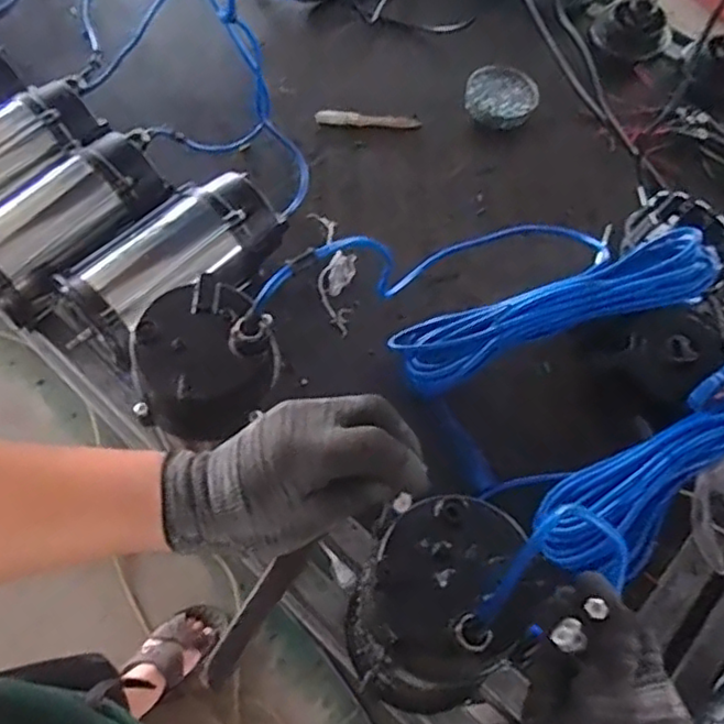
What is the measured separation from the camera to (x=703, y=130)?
40.47 inches

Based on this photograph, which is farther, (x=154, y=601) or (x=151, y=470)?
(x=154, y=601)

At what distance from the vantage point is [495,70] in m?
1.063

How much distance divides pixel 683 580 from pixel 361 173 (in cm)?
65.3

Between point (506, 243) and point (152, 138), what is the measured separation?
0.474 metres

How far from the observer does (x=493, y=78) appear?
3.447 feet

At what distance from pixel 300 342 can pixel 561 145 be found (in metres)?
0.497

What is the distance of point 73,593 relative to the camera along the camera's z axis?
4.596 feet

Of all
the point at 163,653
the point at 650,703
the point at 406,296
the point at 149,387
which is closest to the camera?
the point at 650,703

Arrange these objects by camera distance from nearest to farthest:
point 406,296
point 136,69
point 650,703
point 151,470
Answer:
point 650,703
point 151,470
point 406,296
point 136,69

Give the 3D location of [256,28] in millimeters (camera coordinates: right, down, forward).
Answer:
(-173, -548, 1103)

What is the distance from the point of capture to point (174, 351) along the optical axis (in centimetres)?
53.6

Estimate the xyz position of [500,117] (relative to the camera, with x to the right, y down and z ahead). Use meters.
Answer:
(0.205, -0.365, 1.019)

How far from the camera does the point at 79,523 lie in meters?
0.376

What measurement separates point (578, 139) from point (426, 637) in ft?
2.614

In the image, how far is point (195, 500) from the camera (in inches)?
15.35

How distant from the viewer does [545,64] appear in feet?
3.472

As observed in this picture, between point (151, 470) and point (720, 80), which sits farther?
point (720, 80)

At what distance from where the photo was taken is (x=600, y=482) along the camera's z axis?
2.368ft

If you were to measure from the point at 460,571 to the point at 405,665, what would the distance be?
0.273 feet

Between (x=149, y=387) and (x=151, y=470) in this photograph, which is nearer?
(x=151, y=470)

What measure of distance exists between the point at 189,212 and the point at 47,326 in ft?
0.765

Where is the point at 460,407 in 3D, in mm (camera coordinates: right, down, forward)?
(119, 55, 827)
